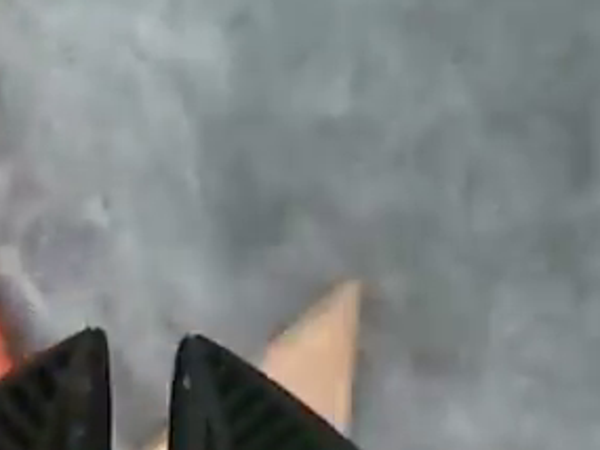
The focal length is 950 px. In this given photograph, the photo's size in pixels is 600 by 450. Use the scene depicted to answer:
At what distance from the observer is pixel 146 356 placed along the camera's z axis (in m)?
0.157

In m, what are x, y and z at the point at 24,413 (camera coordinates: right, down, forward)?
(-0.031, 0.021, 0.105)

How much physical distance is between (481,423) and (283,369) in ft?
0.118

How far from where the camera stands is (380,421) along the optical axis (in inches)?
6.46

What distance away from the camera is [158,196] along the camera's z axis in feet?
0.501

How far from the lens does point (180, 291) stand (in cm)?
15.6

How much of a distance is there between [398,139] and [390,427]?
0.049m

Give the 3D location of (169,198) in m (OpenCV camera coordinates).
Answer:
(-0.021, -0.004, 0.153)

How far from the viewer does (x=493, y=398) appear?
16.6 cm

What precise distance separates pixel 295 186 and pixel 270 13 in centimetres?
2.8

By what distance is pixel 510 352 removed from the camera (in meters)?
0.165

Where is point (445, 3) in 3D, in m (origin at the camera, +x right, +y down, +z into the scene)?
(0.023, -0.035, 0.154)

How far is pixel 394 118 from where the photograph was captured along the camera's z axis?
0.156m

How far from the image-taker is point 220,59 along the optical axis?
15.0 centimetres

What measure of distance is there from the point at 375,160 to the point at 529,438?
2.16 inches

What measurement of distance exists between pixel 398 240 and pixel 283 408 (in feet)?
0.176

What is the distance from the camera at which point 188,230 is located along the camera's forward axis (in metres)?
0.154

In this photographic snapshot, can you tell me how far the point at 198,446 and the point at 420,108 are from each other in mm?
70
